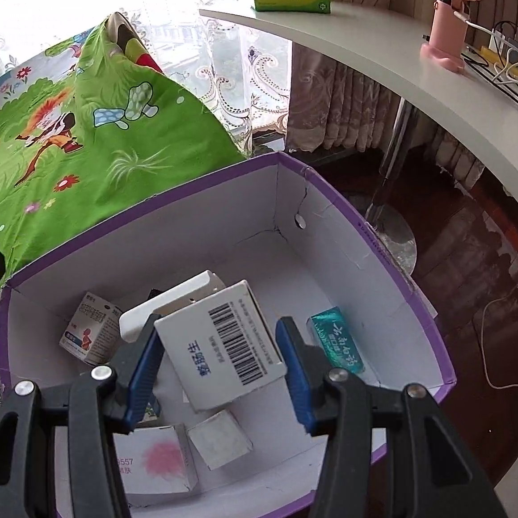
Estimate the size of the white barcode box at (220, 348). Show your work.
Physical span ≈ 3.7 cm
Opposite edges: (173, 370), (267, 327)
Span in pixels = √((267 − 173)² + (370 − 327)²) = 103 px
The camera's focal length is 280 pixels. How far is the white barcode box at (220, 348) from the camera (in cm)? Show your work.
Depth = focal length × physical span / span in pixels = 280 × 3.7 / 103 = 10.1 cm
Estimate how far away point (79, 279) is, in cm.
24.7
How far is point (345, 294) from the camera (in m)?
0.240
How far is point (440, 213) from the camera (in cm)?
96.1
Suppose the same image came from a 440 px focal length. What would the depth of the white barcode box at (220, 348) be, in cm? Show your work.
Depth = focal length × physical span / span in pixels = 440 × 3.7 / 103 = 15.8 cm
